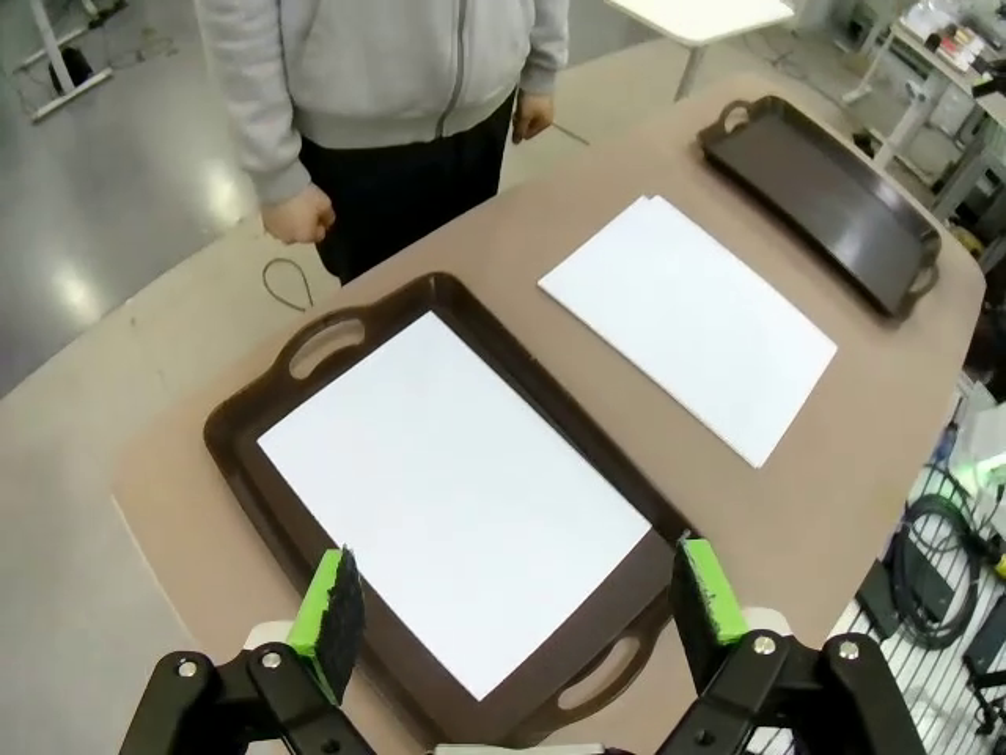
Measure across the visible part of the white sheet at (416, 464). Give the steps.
Physical span ≈ 29.6 cm
Endpoints: (334, 382), (568, 616)
Span in pixels = sqrt((568 - 334)^2 + (616 - 382)^2) = 331 px
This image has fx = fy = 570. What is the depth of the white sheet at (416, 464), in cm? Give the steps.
Depth = focal length * physical span / span in pixels = 570 * 29.6 / 331 = 51.0 cm
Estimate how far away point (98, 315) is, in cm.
152.8
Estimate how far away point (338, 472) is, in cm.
48.0
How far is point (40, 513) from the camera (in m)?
1.223
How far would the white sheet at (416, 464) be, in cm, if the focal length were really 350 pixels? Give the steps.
Depth = focal length * physical span / span in pixels = 350 * 29.6 / 331 = 31.3 cm
